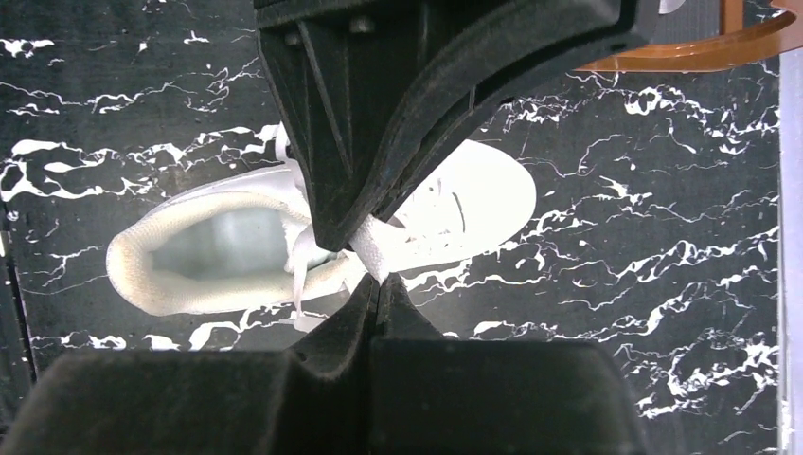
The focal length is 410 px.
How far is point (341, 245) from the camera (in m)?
0.152
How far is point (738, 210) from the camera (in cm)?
43.5
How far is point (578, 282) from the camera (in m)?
0.389
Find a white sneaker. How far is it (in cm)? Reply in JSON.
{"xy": [219, 255], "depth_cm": 26.3}
